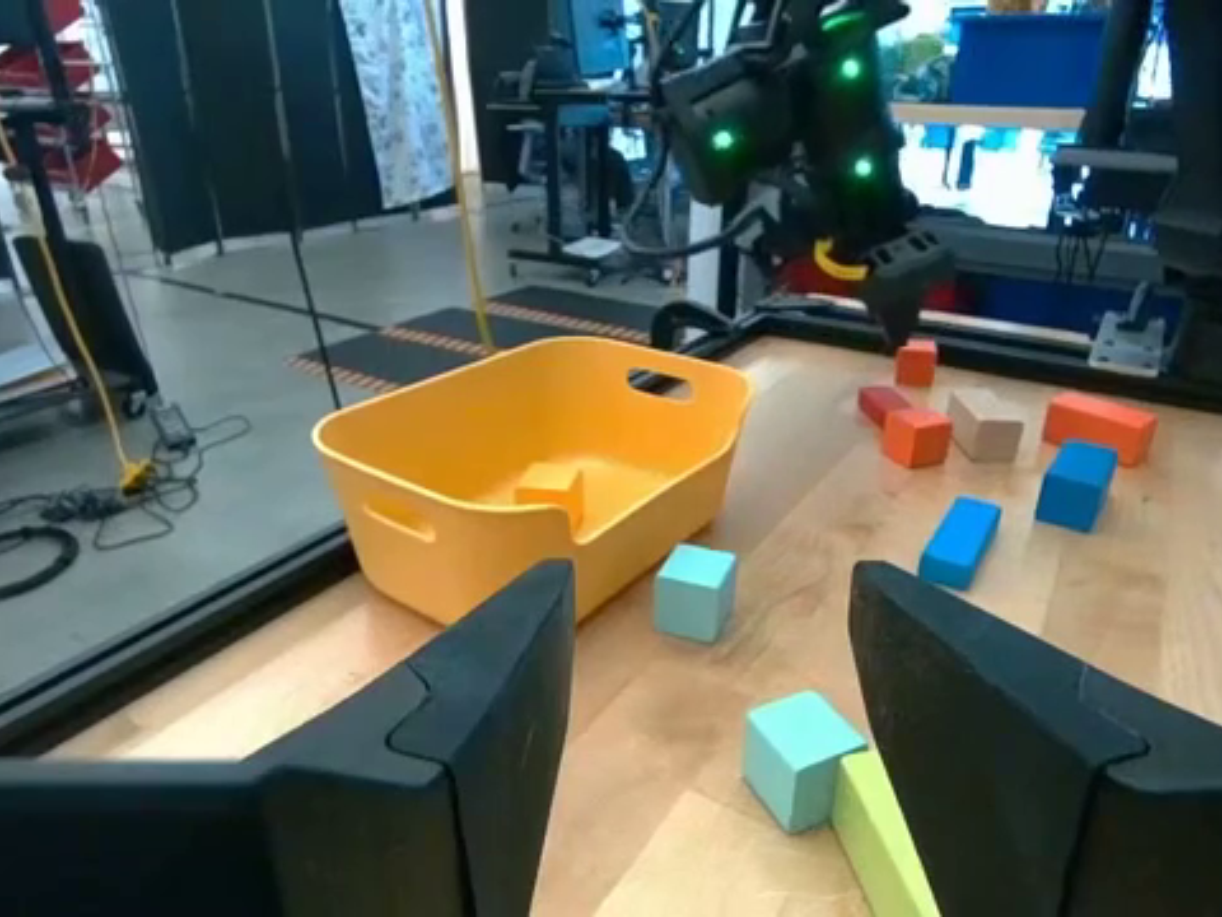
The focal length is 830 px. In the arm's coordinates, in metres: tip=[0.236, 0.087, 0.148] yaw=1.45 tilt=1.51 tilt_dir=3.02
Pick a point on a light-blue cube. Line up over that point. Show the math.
Light-blue cube: at (800, 737)
Going straight down, the gripper lands: below the picture
Gap right in the picture ≈ 0.046 m
Gap up in the picture ≈ 0.124 m
Picture right, in the arm's axes = (cos(yaw), sin(yaw)) = (cos(1.45), sin(1.45)) = (0.121, 0.993)
Picture up, in the arm's axes = (-sin(yaw), cos(yaw)) = (-0.993, 0.121)
Move = gap right × picture right + gap up × picture up = 0.046 × (0.121, 0.993) + 0.124 × (-0.993, 0.121) = (-0.118, 0.061) m
New position = tip + move = (0.236, 0.087) + (-0.118, 0.061) = (0.118, 0.148) m
Distance to move = √((-0.118)² + 0.061²) = 0.133 m
Lined up already (within 0.02 m)? 0.133 ≥ 0.02, so no
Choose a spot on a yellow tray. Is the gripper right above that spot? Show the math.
Yellow tray: at (434, 447)
Going straight down, the gripper lands: below the picture
Gap right in the picture ≈ -0.118 m
Gap up in the picture ≈ 0.315 m
Picture right, in the arm's axes = (cos(yaw), sin(yaw)) = (cos(1.45), sin(1.45)) = (0.121, 0.993)
Picture up, in the arm's axes = (-sin(yaw), cos(yaw)) = (-0.993, 0.121)
Move = gap right × picture right + gap up × picture up = -0.118 × (0.121, 0.993) + 0.315 × (-0.993, 0.121) = (-0.327, -0.079) m
New position = tip + move = (0.236, 0.087) + (-0.327, -0.079) = (-0.091, 0.008) m
Distance to move = √((-0.327)² + (-0.079)²) = 0.336 m
Lined up (within 0.02 m)? 0.336 ≥ 0.02, so no
